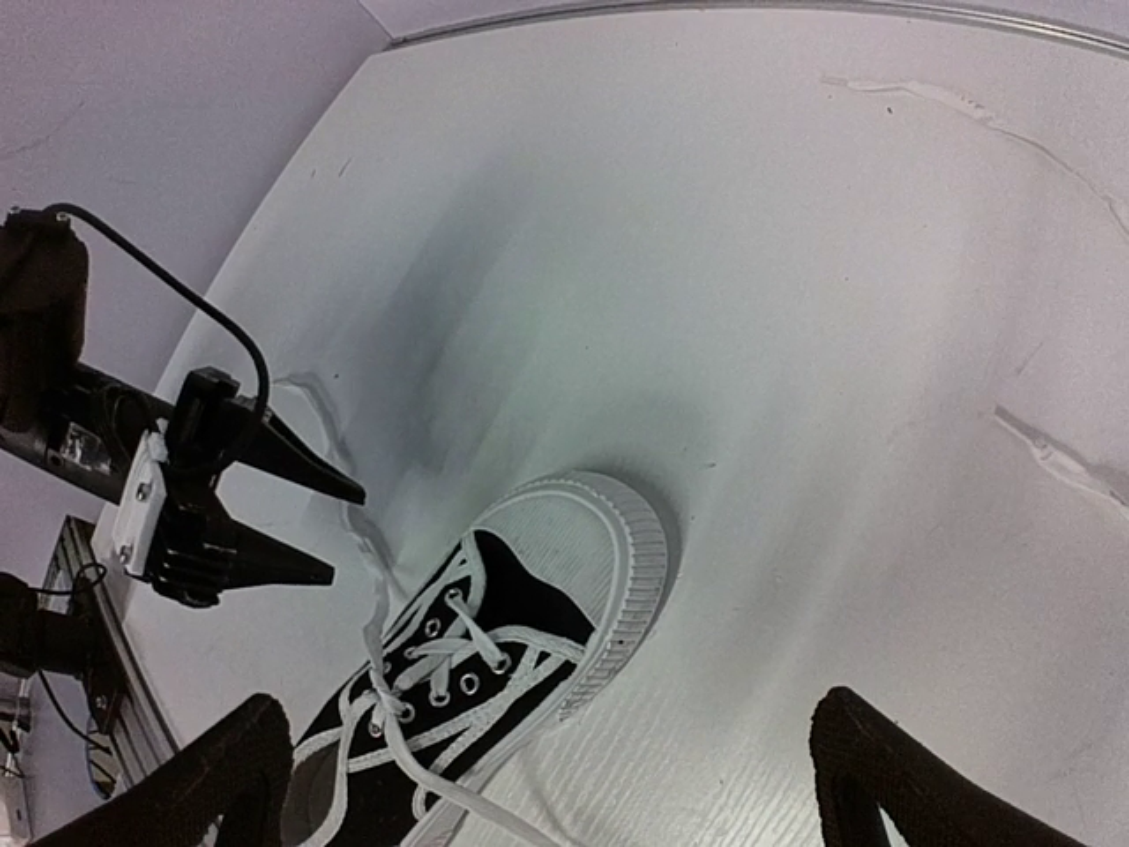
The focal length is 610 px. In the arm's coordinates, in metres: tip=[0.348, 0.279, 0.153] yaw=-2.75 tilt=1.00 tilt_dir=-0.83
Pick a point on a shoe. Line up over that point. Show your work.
Shoe: pixel (538, 607)
Where the gripper would land: (743, 701)
Error right in the picture ≈ -0.069 m
Error up in the picture ≈ 0.040 m
Picture right, in the arm's axes = (cos(yaw), sin(yaw)) = (cos(-2.75), sin(-2.75)) = (-0.924, -0.382)
Picture up, in the arm's axes = (-sin(yaw), cos(yaw)) = (0.382, -0.924)
Move = error right × picture right + error up × picture up = -0.069 × (-0.924, -0.382) + 0.040 × (0.382, -0.924) = (0.079, -0.011) m
Target = tip + move = (0.348, 0.279) + (0.079, -0.011) = (0.427, 0.268) m
Distance to move = √(0.079² + (-0.011)²) = 0.080 m
Lined up already (within 0.02 m)? 0.080 ≥ 0.02, so no
